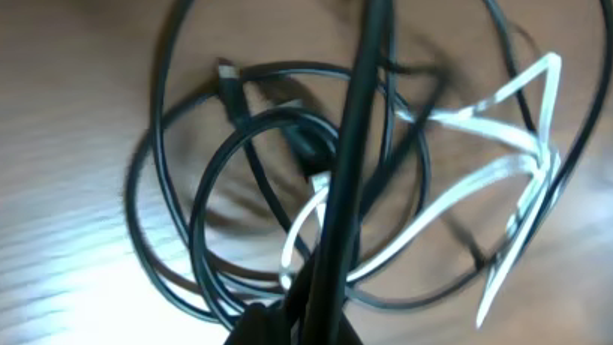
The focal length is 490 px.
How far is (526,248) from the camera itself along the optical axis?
316 mm

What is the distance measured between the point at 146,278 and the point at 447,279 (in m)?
0.174

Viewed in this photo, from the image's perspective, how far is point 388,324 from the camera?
281mm

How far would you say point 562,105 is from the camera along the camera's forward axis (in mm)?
311

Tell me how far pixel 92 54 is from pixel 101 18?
0.015 m

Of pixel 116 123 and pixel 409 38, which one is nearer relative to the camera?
pixel 116 123

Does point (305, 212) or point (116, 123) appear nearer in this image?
point (116, 123)

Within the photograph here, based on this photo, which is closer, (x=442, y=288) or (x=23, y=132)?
(x=23, y=132)

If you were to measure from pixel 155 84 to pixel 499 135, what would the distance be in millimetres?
200

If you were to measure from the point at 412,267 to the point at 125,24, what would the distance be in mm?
197

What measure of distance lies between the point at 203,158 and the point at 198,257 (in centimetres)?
4.5

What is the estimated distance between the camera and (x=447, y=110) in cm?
27.5

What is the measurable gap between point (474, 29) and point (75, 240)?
9.16 inches

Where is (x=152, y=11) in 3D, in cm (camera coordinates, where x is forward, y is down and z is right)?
(20.5, -6.9, -6.6)

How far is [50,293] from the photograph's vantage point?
0.676ft

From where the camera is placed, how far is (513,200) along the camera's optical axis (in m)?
0.305

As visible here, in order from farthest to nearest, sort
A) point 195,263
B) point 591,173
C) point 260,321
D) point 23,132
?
point 591,173, point 195,263, point 23,132, point 260,321

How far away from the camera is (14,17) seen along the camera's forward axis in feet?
0.607

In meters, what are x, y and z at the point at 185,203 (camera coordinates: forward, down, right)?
(0.224, 0.014, -0.056)

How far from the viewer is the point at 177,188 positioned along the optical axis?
221 mm

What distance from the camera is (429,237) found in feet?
0.929

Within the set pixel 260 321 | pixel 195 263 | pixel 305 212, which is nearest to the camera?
pixel 260 321

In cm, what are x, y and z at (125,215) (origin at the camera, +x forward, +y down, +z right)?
(21.3, 1.9, -8.0)
